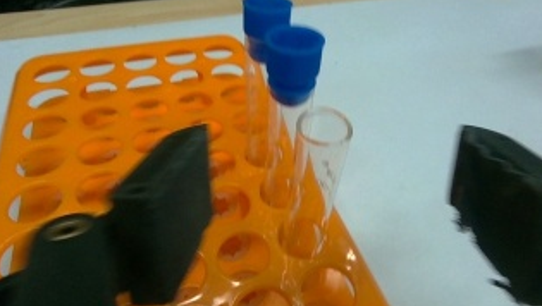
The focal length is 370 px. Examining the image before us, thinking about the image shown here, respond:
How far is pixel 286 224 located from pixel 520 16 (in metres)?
0.424

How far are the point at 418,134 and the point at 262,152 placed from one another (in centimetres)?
14.0

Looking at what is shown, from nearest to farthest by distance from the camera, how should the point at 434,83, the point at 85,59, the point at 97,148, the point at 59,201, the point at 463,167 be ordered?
the point at 463,167 → the point at 59,201 → the point at 97,148 → the point at 85,59 → the point at 434,83

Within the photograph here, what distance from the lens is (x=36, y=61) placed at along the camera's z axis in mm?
213

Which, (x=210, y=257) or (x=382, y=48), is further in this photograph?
(x=382, y=48)

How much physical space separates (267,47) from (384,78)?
22.2cm

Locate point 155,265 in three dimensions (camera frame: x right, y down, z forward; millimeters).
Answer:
(-21, 21, 71)

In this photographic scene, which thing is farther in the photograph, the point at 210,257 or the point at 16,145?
the point at 16,145

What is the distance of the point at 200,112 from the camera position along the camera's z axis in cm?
18.9

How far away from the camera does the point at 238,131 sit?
0.183m

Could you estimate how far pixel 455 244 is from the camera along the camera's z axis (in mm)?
194

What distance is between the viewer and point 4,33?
35.5 centimetres

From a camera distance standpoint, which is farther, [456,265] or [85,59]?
[85,59]

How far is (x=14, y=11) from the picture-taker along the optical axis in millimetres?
1491

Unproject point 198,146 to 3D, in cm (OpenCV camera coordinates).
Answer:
(-1.6, -0.1, 8.7)

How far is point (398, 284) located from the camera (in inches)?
7.00

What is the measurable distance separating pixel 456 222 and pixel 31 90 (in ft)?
0.774

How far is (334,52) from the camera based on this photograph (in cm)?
32.6

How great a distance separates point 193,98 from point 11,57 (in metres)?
0.192

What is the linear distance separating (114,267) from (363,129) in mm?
213

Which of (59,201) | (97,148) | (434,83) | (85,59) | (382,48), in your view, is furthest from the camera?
(382,48)

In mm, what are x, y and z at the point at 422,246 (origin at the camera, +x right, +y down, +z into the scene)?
(79, 49, 192)

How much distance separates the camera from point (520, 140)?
0.831 ft
